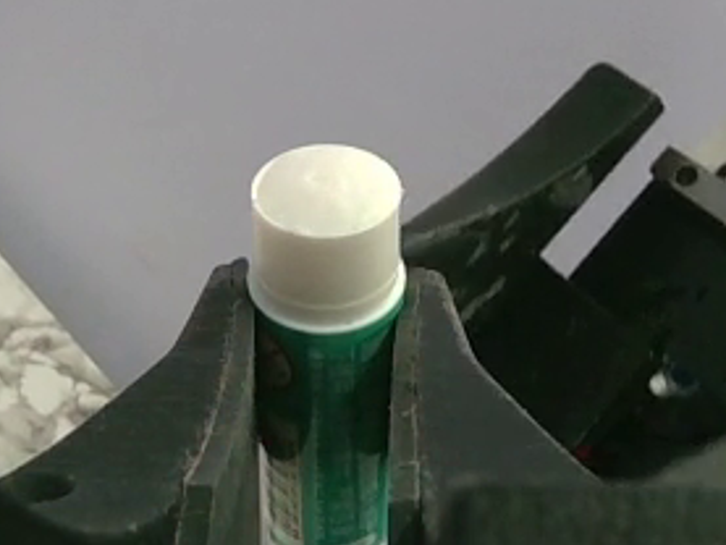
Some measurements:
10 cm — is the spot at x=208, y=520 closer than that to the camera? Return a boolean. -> true
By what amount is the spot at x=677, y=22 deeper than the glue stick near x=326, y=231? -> 59 cm
